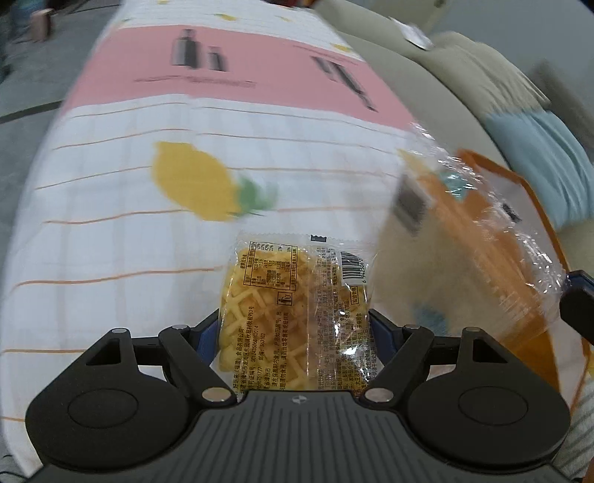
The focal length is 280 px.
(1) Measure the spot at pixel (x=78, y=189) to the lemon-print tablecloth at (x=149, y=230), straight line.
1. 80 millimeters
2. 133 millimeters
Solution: 1.
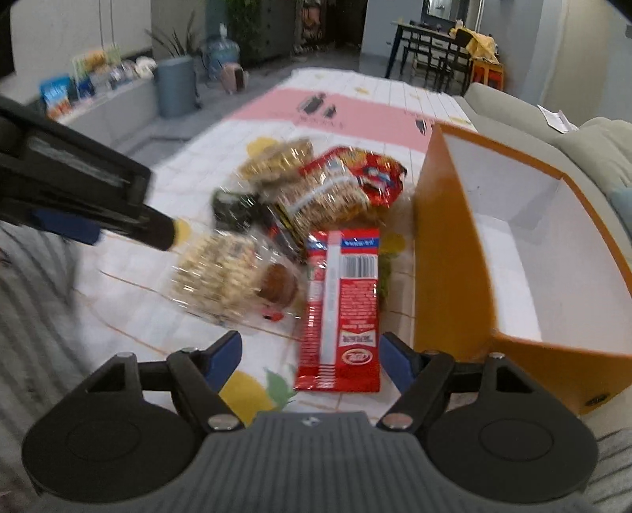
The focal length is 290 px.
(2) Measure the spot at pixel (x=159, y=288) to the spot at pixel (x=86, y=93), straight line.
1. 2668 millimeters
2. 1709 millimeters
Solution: 2.
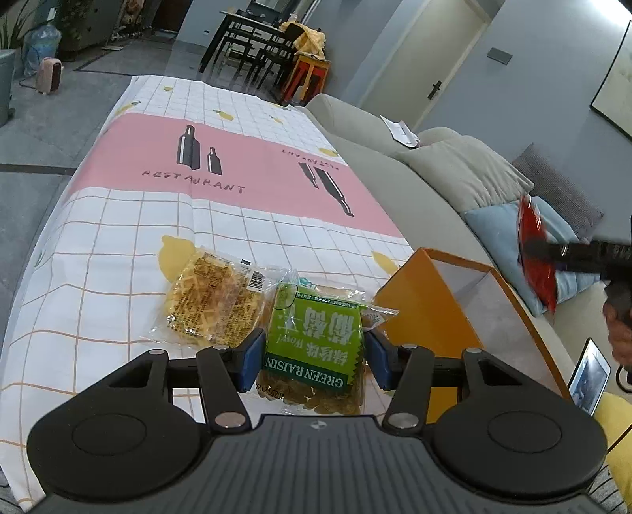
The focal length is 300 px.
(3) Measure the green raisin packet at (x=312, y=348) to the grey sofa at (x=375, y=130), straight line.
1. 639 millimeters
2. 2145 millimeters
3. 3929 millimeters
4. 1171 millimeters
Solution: 4.
